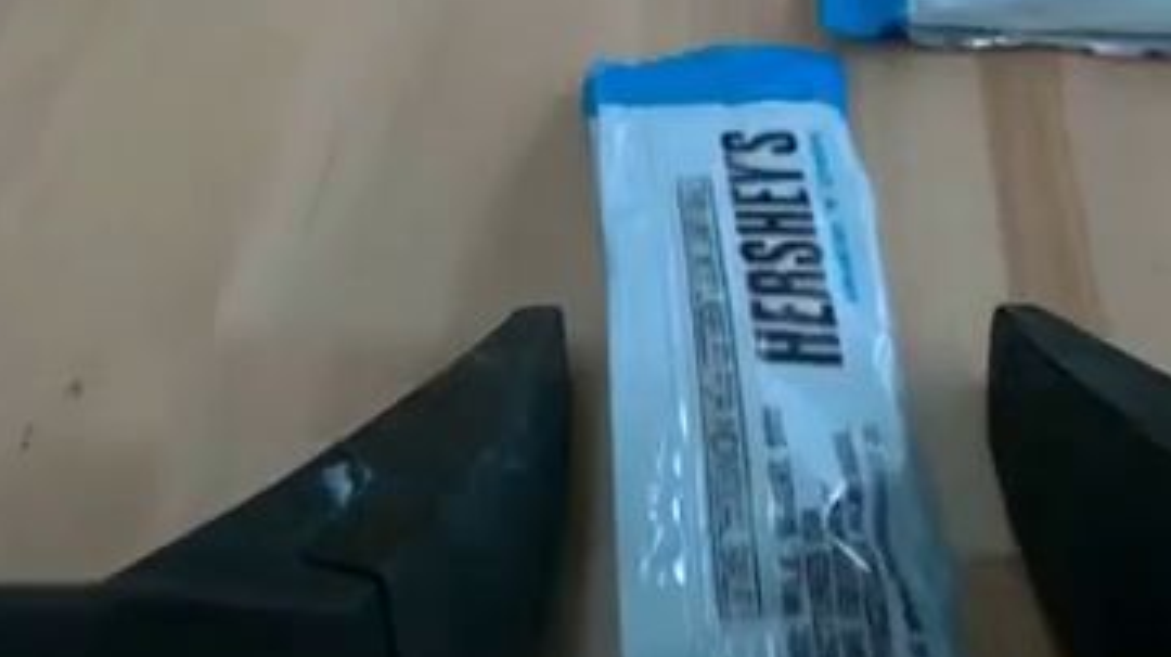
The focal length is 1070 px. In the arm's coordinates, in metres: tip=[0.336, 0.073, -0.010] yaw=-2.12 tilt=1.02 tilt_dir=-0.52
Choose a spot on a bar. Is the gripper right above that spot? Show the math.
Bar: at (769, 421)
Where the gripper would land: (805, 370)
Offset right in the image ≈ -0.004 m
Offset up in the image ≈ -0.009 m
Image right, in the arm's axes = (cos(yaw), sin(yaw)) = (cos(-2.12), sin(-2.12)) = (-0.522, -0.853)
Image up, in the arm's axes = (-sin(yaw), cos(yaw)) = (0.853, -0.522)
Move = offset right × image right + offset up × image up = -0.004 × (-0.522, -0.853) + (-0.009) × (0.853, -0.522) = (-0.006, 0.008) m
New position = tip + move = (0.336, 0.073) + (-0.006, 0.008) = (0.330, 0.081) m
Distance to move = √((-0.006)² + 0.008²) = 0.010 m
Lined up (within 0.02 m)? 0.010 < 0.02, so yes
